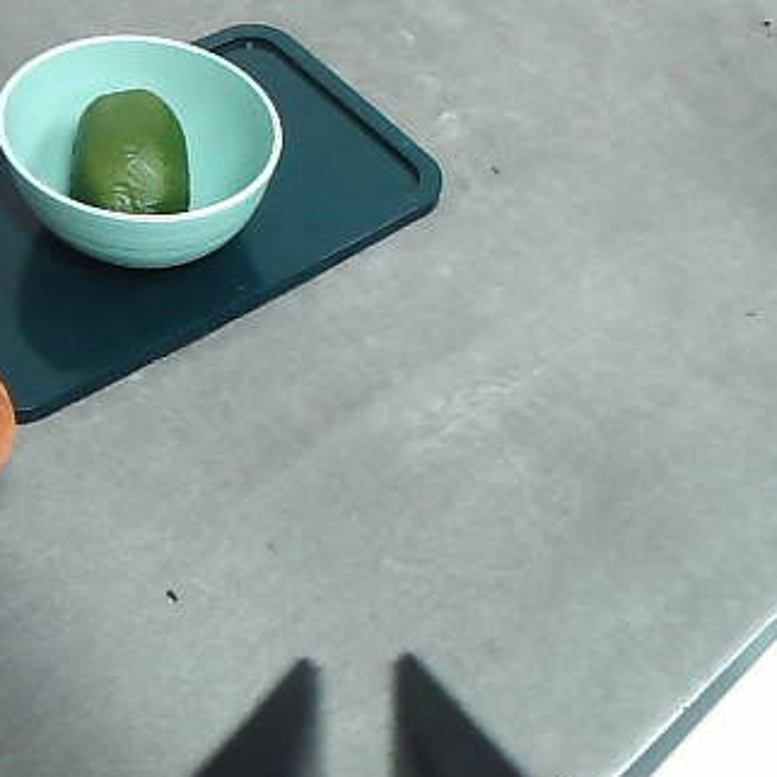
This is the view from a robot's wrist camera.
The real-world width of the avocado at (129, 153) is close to 49 mm.
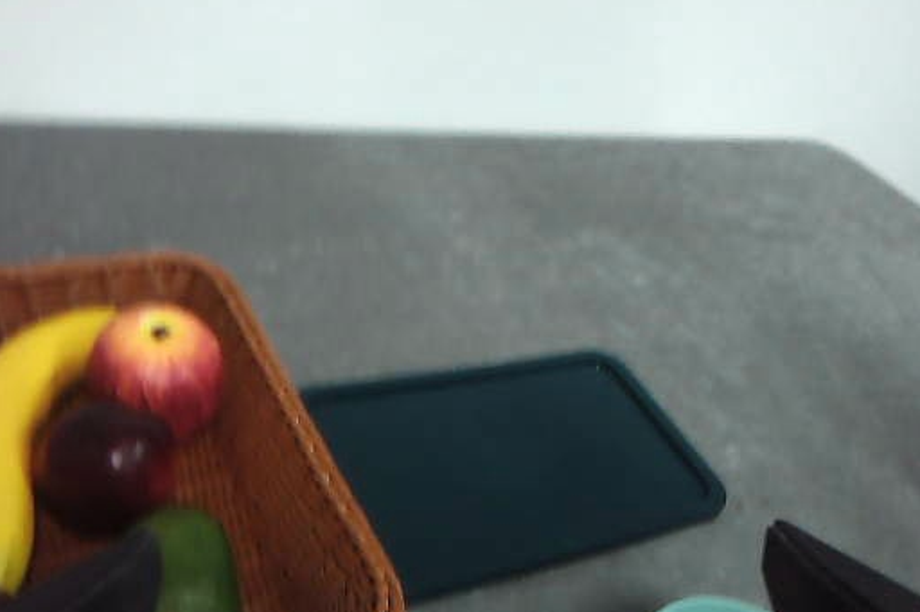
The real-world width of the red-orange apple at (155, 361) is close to 65 mm.
